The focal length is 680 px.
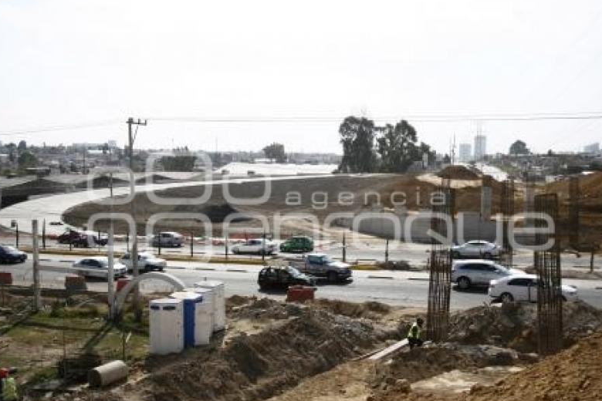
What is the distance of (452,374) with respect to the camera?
690 inches

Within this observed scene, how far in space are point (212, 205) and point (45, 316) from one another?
1770 inches

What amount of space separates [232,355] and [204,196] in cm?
5679

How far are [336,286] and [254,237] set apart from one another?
21114 mm

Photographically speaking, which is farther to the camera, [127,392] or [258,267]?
[258,267]

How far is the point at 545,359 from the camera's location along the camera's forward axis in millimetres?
13916

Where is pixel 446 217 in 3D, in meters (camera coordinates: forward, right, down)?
(41.66, 8.89, 1.02)

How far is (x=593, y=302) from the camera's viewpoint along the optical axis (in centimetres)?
2668

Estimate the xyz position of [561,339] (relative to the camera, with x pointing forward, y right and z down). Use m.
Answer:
(19.11, 7.32, 3.92)

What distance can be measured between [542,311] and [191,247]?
25385 millimetres

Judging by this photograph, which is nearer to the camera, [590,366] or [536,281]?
[590,366]

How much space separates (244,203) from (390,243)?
27.7 m

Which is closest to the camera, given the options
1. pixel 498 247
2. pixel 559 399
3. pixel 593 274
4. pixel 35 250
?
pixel 559 399

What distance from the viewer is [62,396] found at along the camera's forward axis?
50.3 feet

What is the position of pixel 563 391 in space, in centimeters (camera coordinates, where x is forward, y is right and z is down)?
(1099, 425, 309)

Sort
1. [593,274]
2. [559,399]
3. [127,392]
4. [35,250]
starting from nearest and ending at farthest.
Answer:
[559,399], [127,392], [35,250], [593,274]

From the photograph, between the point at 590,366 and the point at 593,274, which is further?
the point at 593,274

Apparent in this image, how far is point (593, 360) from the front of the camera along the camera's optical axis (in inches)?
479

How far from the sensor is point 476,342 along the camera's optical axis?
2138cm

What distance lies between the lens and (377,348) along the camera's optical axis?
20817 mm

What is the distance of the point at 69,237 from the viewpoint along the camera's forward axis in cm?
4685

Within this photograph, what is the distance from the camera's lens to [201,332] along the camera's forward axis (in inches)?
729

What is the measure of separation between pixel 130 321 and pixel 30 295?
7.61 m
